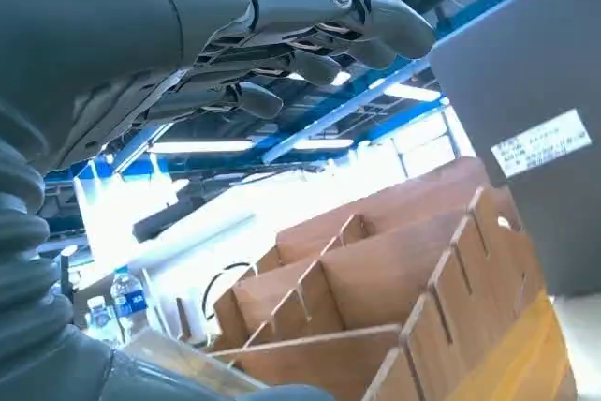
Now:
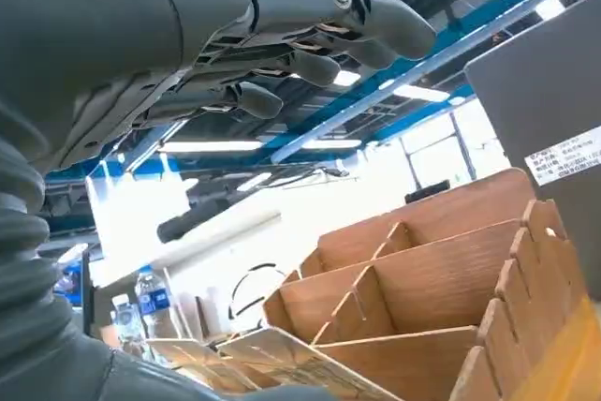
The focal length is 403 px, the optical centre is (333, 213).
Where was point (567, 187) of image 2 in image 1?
[534, 179]
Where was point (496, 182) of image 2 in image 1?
[450, 170]
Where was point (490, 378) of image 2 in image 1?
[411, 385]
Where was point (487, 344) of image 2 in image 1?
[409, 345]
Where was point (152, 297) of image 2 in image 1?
[128, 299]
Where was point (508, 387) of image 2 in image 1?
[436, 393]
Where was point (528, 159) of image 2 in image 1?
[495, 149]
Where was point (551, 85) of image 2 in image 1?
[516, 70]
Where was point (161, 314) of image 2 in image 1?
[138, 316]
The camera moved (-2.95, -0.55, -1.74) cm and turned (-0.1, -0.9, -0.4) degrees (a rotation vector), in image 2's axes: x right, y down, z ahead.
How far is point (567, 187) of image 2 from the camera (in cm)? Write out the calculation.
Match in image 1: (534, 179)
Lens distortion: small
With the camera's turn undone = (534, 179) rotated by (0.1, 0.9, 0.4) degrees = (542, 179)
Shift in x = 542 - 567 = -25 px
Pixels from centre = 542 - 333 = 209 px
Depth = (focal length · move right - pixels from centre · move ahead) / shift = (403 · (-2.95) - 209 · (-1.74)) / (-25) = (-1188.85 - (-363.66)) / (-25) = -825.19 / (-25) = 33.0 cm
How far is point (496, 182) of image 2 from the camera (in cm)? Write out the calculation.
Match in image 1: (450, 170)
Lens distortion: small
With the camera's turn undone = (450, 170) rotated by (0.1, 0.9, 0.4) degrees = (457, 170)
Shift in x = 457 - 496 = -39 px
Pixels from centre = 457 - 333 = 124 px
Depth = (focal length · move right - pixels from centre · move ahead) / shift = (403 · (-2.95) - 124 · (-1.74)) / (-39) = (-1188.85 - (-215.76)) / (-39) = -973.09 / (-39) = 25.0 cm
